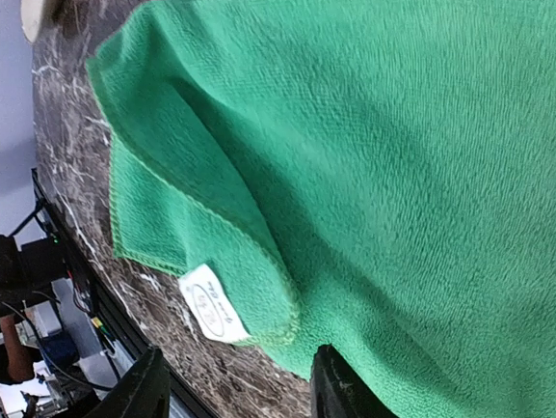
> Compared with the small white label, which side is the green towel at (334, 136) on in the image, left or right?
right
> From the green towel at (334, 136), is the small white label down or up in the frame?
down
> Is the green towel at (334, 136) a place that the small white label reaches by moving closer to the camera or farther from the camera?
closer
